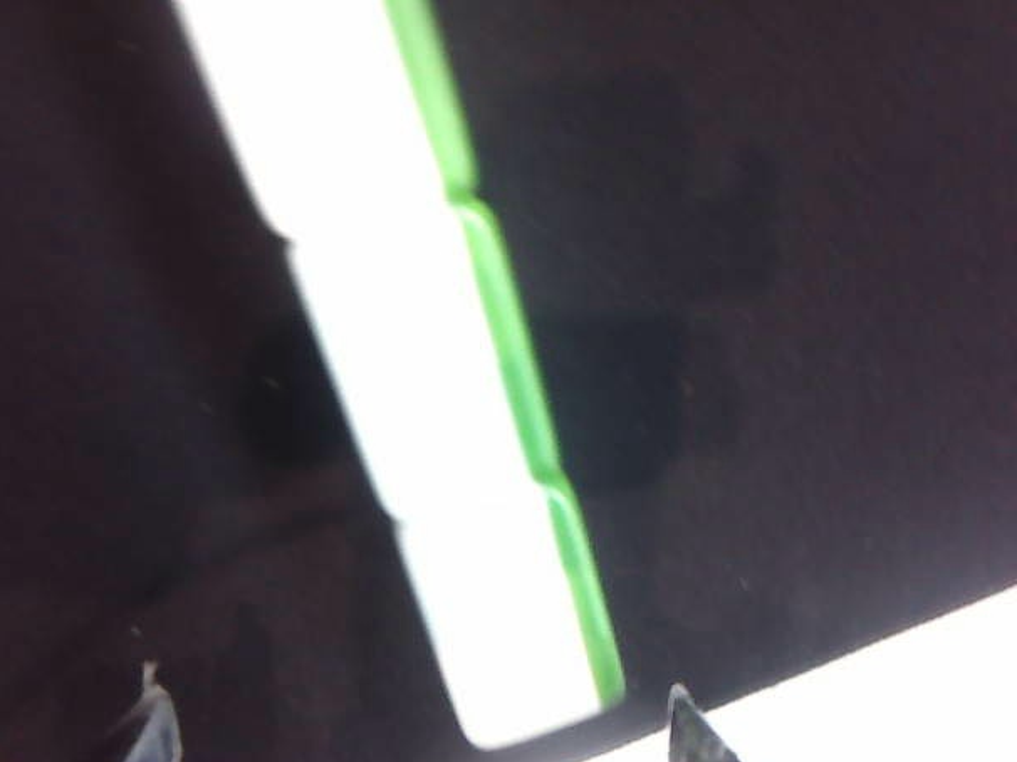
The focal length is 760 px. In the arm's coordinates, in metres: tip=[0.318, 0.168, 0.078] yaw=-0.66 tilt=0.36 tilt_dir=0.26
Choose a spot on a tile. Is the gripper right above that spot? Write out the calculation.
Tile: at (522, 673)
Where the gripper would land: (392, 555)
Offset right in the image ≈ 0.011 m
Offset up in the image ≈ 0.005 m (measured in the arm's xy plane; from this camera angle, the point appears below the landing spot)
Image right, in the arm's axes = (cos(yaw), sin(yaw)) = (cos(-0.66), sin(-0.66)) = (0.790, -0.613)
Image up, in the arm's axes = (-sin(yaw), cos(yaw)) = (0.613, 0.790)
Move = offset right · image right + offset up · image up = 0.011 · (0.790, -0.613) + 0.005 · (0.613, 0.790) = (0.012, -0.003) m
Target = tip + move = (0.318, 0.168) + (0.012, -0.003) = (0.330, 0.165) m
Distance to move = √(0.012² + (-0.003)²) = 0.012 m
Lined up (within 0.02 m)? 0.012 < 0.02, so yes
